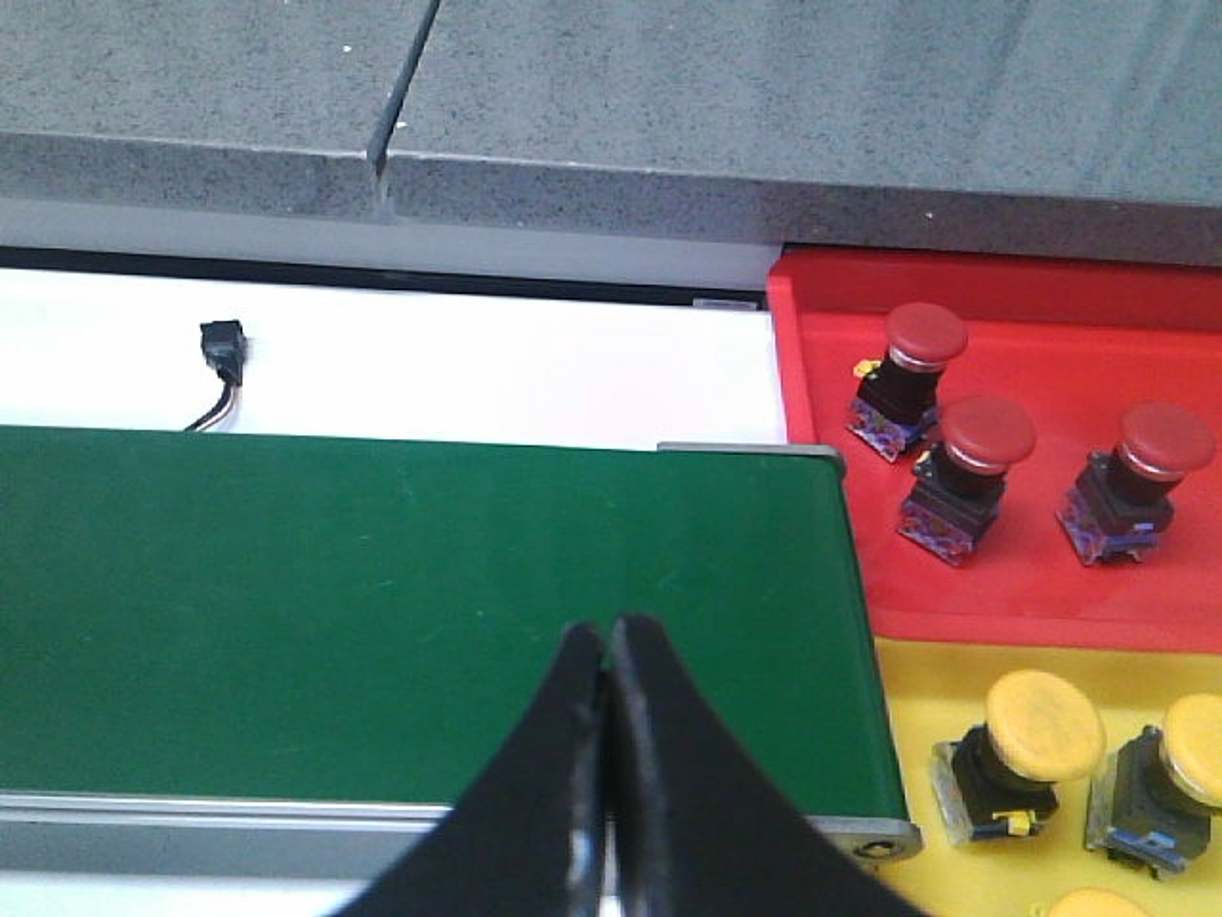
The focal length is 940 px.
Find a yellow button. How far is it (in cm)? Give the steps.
Pixel: (1045, 726)
Edge pixels: (988, 726), (1102, 726)
Apparent span = 1102 - 988 = 114 px
Actual span ≈ 3.6 cm
Depth = focal length × actual span / apparent span = 940 × 3.6 / 114 = 29.7 cm
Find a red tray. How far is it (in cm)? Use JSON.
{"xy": [1075, 339], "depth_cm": 54.6}
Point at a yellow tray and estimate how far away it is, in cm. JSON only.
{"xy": [936, 682], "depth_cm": 38.9}
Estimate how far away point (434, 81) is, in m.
0.533
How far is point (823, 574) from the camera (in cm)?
35.5
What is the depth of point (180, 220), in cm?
53.1
